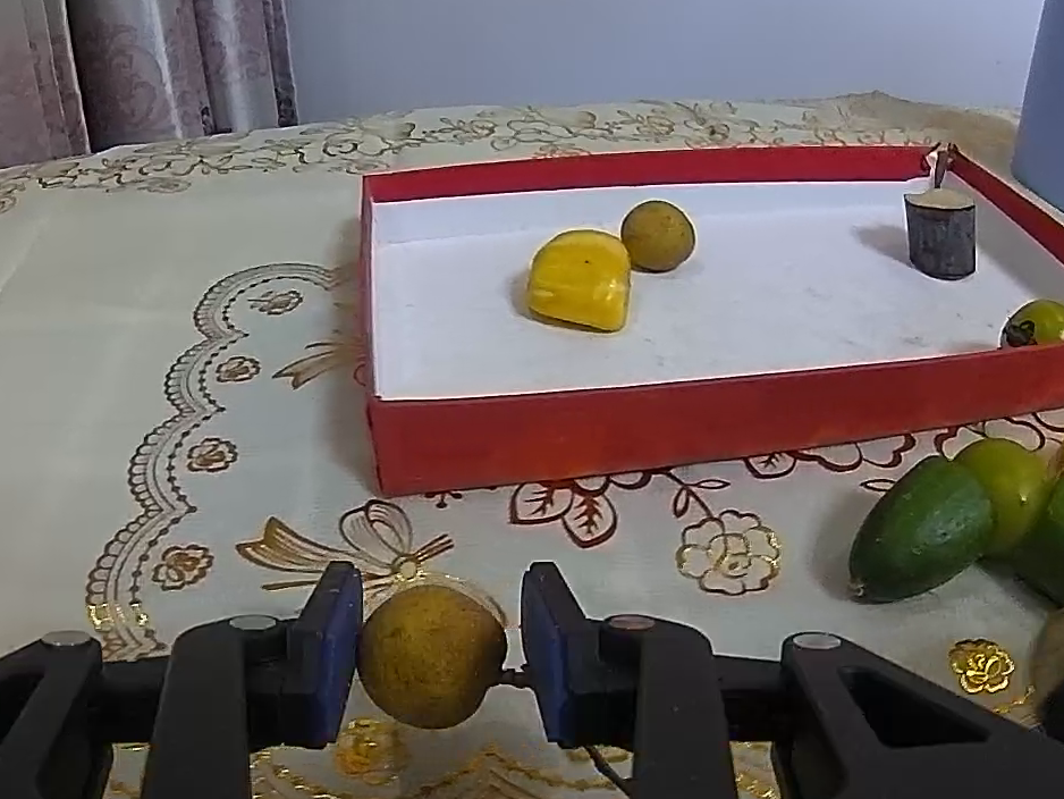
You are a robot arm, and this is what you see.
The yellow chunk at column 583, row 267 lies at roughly 314 mm from the camera.
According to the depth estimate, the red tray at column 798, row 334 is 312 mm from the camera.
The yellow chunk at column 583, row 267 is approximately 39 mm in width.
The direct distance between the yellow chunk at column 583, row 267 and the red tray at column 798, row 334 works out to 90 mm.
